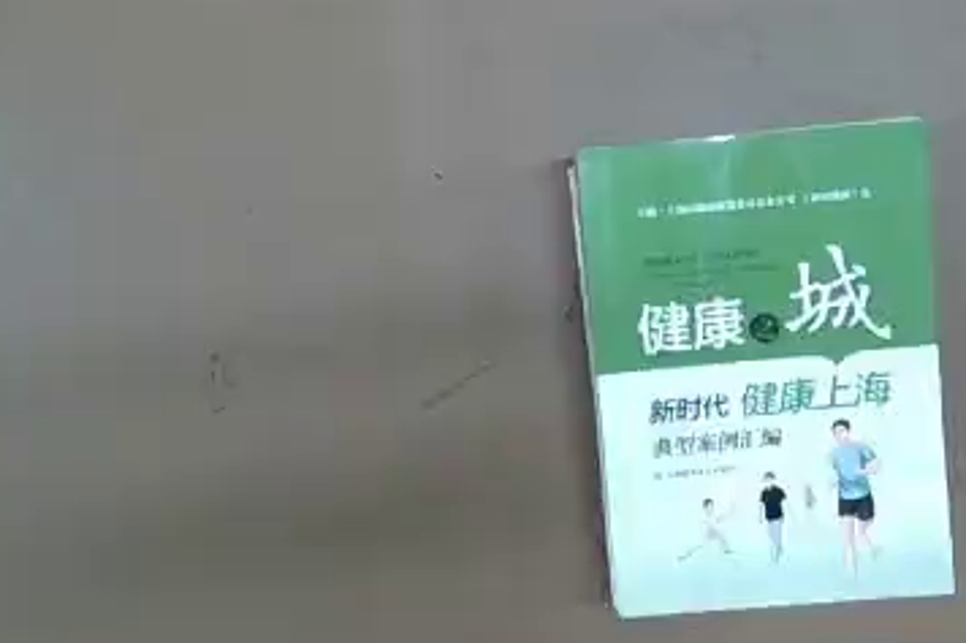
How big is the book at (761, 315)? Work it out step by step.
Physical size ≈ 23.6 cm
Edges: (747, 137), (784, 603)
Apparent size = √((784 - 747)² + (603 - 137)²) = 467 px
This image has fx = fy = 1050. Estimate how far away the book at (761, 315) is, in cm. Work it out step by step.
Distance from the camera = focal length · physical size / apparent size = 1050 · 23.6 / 467 = 53.1 cm
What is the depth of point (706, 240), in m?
0.519
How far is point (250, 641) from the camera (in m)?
0.579
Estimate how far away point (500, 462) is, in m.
0.571
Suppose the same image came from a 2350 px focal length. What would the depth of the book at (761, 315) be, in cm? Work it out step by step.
Distance from the camera = focal length · physical size / apparent size = 2350 · 23.6 / 467 = 118.8 cm
